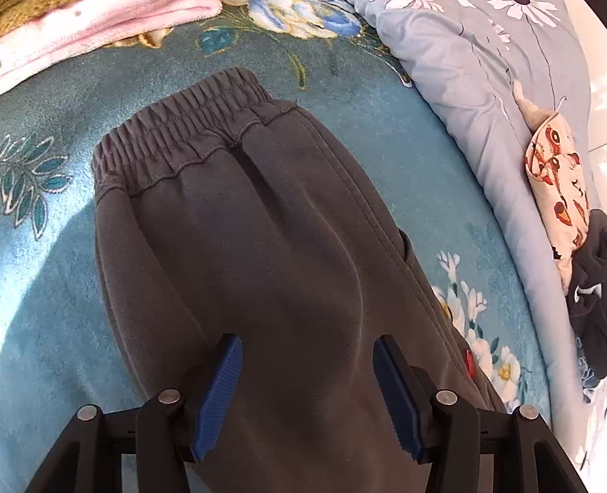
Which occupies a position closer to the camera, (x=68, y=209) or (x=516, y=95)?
(x=68, y=209)

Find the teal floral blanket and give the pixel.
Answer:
(11, 260)

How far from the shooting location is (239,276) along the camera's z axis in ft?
0.416

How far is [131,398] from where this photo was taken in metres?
0.126

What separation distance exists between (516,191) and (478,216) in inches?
2.39

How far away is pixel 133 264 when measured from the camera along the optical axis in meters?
0.108

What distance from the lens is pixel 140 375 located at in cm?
9.6

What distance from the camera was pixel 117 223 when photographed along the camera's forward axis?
11.2cm

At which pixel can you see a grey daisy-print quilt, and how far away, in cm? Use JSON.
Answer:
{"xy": [481, 50], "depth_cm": 33.2}

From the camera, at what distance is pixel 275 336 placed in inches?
4.96

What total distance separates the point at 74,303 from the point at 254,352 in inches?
4.28

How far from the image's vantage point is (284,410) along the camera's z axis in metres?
0.118

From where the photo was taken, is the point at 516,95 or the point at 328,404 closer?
the point at 328,404

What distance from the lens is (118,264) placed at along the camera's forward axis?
10.7 centimetres

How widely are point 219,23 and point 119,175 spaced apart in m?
0.217

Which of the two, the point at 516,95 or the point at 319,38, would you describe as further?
the point at 516,95

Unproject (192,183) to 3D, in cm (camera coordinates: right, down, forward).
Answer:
(-5.2, -3.0, 12.9)

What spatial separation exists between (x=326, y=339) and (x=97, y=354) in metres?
0.126

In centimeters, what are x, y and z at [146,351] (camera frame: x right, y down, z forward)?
(-6.2, 4.0, 9.9)
